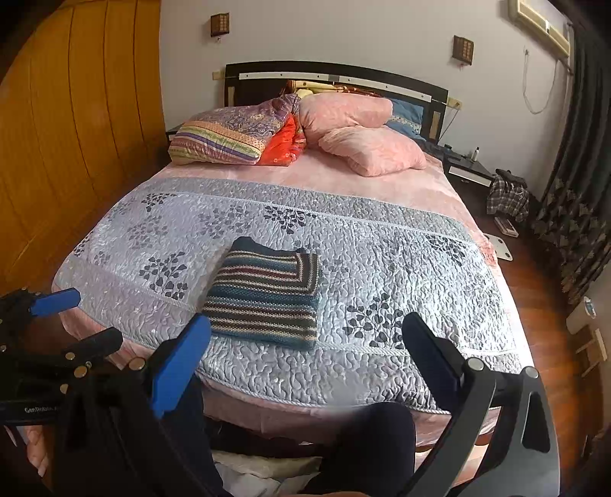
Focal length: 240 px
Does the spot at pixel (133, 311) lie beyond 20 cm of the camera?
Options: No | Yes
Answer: Yes
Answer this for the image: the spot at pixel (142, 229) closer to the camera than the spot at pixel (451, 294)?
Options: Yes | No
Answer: No
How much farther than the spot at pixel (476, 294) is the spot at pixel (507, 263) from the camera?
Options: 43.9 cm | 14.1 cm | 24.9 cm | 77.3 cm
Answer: 77.3 cm
